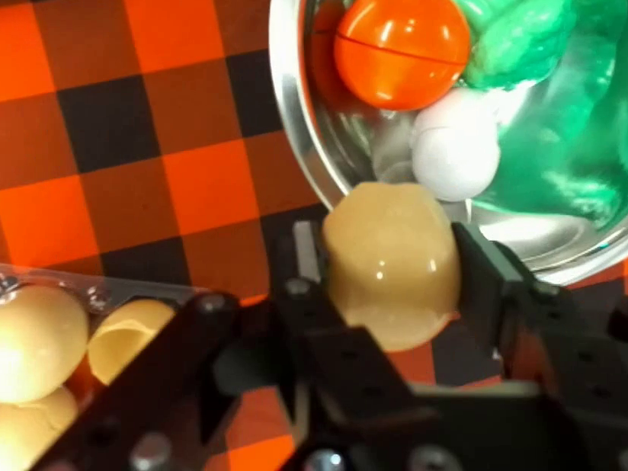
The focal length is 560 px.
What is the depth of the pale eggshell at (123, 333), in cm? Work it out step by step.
Actual size ≈ 3.9 cm
Opposite edges: (91, 368), (155, 300)
Size in the image = √((155 - 91)² + (368 - 300)²) = 93 px
Distance = focal length × actual size / size in the image = 560 × 3.9 / 93 = 23.5 cm
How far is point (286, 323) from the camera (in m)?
0.115
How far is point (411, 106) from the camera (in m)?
0.255
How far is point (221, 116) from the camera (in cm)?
27.1
